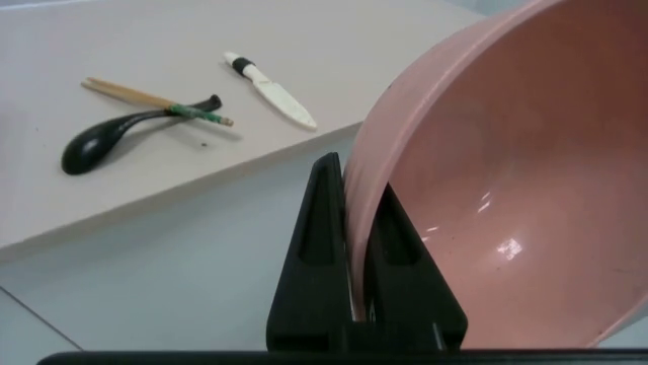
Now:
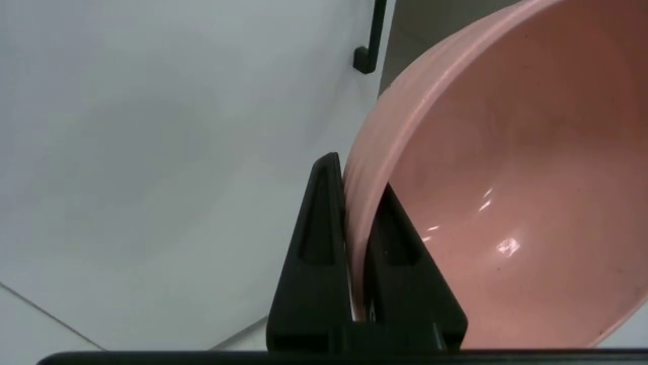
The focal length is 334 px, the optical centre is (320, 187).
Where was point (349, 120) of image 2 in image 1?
hidden
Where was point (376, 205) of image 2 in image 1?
on the gripper
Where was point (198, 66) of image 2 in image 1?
[245, 246]
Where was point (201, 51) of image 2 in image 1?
[248, 239]
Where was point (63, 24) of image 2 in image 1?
[180, 251]
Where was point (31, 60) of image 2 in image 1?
[162, 269]
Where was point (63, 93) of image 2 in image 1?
[172, 278]
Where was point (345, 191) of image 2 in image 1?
on the gripper
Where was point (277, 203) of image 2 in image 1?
hidden
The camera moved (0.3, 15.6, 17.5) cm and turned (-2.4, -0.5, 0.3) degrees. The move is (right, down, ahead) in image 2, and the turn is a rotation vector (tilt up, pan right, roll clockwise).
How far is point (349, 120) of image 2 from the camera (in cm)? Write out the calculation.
Same point in image 1: hidden, so can't triangulate
Depth by eye ≈ 40.6 cm
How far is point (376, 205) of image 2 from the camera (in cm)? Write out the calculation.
Same point in image 1: it moves with the camera, so can't triangulate
Depth by eye ≈ 8.3 cm
